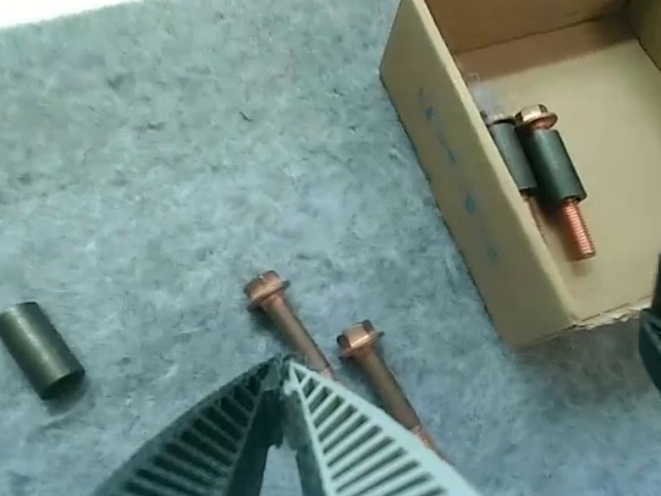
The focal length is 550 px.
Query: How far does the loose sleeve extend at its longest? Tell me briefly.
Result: I'd say 4 centimeters.
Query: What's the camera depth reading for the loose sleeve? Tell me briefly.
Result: Maybe 20 centimeters.
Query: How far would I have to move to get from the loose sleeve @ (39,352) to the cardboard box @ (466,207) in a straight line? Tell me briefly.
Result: Just about 18 centimeters.
